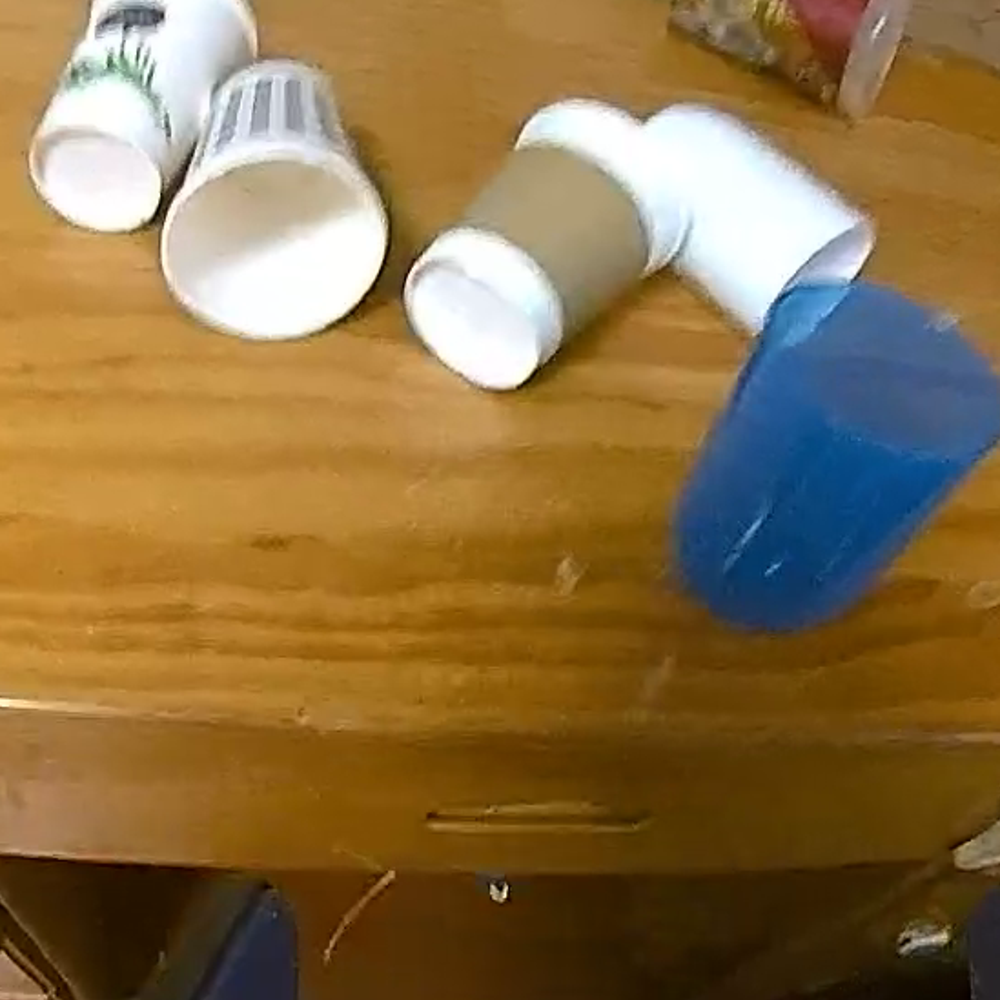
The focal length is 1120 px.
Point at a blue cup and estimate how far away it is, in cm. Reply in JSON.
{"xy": [858, 416], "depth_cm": 27.0}
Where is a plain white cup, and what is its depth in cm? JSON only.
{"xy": [272, 243], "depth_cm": 33.2}
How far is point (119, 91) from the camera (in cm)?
32.5
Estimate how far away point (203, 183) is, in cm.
30.4
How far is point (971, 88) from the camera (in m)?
0.615
